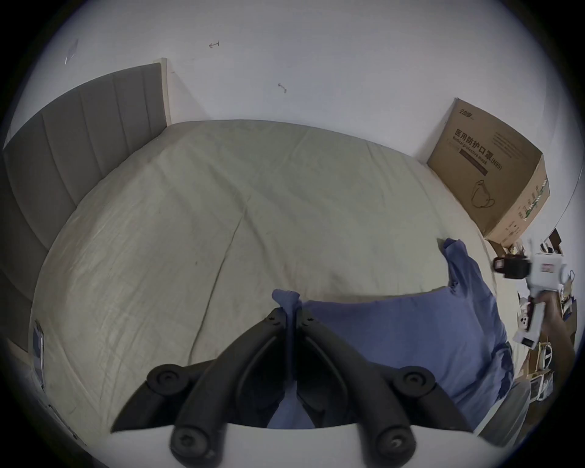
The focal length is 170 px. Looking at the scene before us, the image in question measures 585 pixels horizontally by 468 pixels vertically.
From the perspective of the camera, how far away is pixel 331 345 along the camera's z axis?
6.7 cm

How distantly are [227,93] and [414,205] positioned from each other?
2.909ft

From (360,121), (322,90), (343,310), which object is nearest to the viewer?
(343,310)

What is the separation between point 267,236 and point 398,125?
36.74 inches

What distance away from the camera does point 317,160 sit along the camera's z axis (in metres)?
0.462

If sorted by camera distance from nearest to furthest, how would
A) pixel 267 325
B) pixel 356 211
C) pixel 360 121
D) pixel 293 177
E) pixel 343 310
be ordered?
pixel 267 325 → pixel 343 310 → pixel 356 211 → pixel 293 177 → pixel 360 121

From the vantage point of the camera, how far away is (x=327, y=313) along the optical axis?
195 mm

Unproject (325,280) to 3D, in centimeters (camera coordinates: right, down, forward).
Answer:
(4.5, 6.3, 23.2)

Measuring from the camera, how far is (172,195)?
0.294m

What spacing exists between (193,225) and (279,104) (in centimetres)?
72.1

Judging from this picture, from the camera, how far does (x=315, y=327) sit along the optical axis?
82 mm

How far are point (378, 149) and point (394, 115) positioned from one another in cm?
24.8

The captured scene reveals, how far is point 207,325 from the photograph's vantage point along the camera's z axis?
169mm

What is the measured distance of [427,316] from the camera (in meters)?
0.204

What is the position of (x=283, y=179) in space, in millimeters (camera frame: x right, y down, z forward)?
(-20, -124, 372)

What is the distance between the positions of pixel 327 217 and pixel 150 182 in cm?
41.9

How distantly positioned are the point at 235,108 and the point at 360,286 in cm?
88.2

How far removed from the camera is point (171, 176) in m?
0.334

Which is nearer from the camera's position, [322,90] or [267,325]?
[267,325]

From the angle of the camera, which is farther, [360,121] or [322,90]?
[360,121]

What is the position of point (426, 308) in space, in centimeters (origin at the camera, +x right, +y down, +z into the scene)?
(21.9, 12.1, 21.2)

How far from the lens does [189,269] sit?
8.19 inches
